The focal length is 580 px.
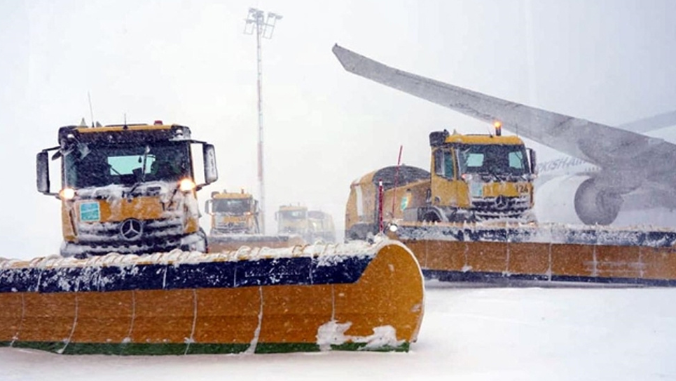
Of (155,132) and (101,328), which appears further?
(155,132)

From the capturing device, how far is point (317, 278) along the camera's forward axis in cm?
432

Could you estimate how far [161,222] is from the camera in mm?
6756

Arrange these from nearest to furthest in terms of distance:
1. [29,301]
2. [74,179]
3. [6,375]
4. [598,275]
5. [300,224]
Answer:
[6,375]
[29,301]
[74,179]
[598,275]
[300,224]

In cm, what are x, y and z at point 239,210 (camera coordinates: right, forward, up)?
(-332, 1948, -68)

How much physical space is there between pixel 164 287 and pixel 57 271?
0.89m

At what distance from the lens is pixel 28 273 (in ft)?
14.7

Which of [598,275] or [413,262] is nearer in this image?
[413,262]

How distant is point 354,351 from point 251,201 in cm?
1592

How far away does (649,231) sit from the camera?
341 inches

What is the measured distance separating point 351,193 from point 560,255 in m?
8.67

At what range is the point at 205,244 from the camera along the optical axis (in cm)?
761

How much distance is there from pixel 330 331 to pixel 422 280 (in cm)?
79

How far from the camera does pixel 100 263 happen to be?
448 centimetres

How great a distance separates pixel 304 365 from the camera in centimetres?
401

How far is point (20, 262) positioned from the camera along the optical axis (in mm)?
4644

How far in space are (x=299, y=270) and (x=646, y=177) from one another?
17.1 m

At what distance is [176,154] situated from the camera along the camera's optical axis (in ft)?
24.0

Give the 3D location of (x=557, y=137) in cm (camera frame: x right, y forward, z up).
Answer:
(687, 1868, 167)

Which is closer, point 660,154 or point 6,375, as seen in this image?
point 6,375

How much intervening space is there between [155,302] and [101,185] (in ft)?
9.85

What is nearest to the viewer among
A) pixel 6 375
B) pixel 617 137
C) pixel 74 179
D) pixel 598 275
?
pixel 6 375

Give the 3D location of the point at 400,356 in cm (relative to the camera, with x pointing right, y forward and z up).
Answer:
(45, 426, -121)
